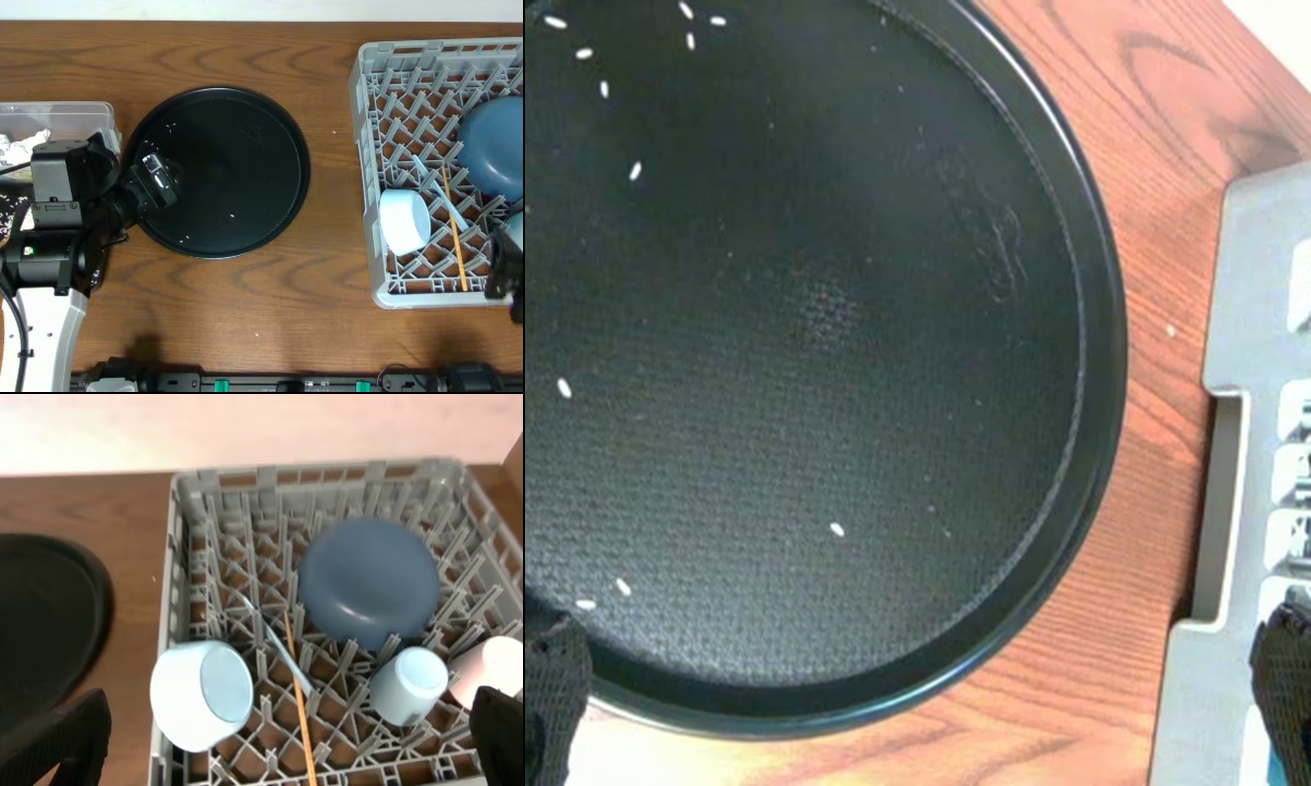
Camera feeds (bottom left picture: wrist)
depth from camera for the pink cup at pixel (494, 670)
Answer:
36.3 centimeters
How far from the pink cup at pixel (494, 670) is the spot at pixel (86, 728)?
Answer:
40.8 centimeters
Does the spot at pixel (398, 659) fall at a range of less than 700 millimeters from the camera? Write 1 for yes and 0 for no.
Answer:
1
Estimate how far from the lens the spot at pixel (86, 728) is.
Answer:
8.6 centimeters
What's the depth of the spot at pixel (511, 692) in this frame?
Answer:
36.4 centimeters
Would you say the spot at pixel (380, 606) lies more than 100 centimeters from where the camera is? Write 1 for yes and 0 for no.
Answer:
0
